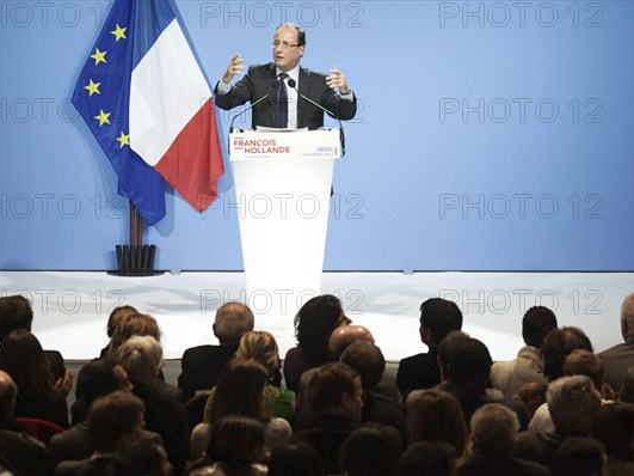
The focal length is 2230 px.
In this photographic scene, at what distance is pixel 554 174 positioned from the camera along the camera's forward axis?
19.0 m

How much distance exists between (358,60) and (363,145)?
736 millimetres

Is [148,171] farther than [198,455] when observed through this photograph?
Yes

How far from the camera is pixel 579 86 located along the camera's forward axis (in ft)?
61.6

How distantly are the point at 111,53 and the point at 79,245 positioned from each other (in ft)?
5.75

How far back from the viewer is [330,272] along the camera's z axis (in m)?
19.1

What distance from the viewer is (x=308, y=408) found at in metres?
6.98

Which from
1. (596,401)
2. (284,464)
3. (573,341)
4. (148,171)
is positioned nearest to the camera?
(284,464)

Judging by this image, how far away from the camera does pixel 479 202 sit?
62.3 feet

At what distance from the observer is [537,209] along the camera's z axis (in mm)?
19031

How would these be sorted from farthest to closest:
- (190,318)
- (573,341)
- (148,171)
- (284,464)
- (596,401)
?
(148,171), (190,318), (573,341), (596,401), (284,464)

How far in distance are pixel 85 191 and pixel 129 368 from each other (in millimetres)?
11725

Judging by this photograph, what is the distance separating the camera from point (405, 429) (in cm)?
739

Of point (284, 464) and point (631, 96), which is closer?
point (284, 464)

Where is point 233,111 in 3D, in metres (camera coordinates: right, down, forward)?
(-0.69, -1.05, 18.50)

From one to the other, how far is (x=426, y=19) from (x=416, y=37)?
175 millimetres

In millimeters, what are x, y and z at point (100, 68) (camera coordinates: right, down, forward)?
(-1792, -1401, 18485)

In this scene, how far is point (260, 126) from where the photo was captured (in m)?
12.8

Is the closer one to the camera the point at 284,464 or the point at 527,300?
the point at 284,464

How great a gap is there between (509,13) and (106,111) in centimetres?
346

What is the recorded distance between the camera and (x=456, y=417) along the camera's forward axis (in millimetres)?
6144

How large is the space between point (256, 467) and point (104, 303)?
9.76 metres

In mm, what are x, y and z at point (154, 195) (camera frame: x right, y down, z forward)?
(-1366, -357, 18750)
